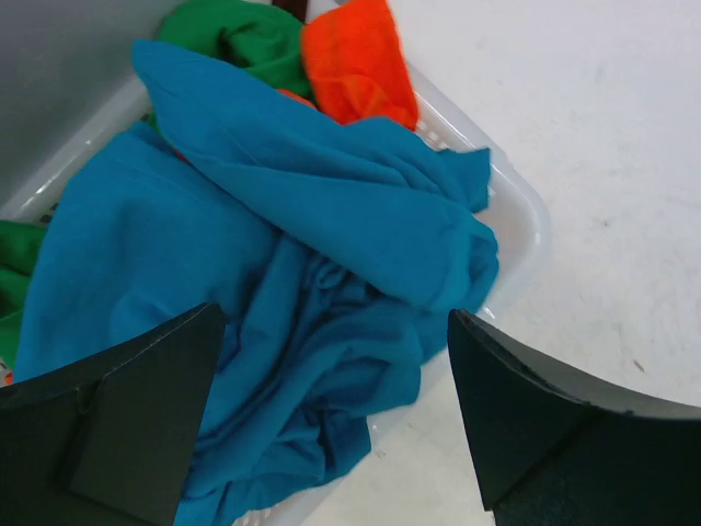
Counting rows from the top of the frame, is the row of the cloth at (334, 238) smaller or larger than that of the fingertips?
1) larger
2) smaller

2

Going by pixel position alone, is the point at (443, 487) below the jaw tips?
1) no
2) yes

2

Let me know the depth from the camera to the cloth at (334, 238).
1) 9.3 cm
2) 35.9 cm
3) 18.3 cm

3

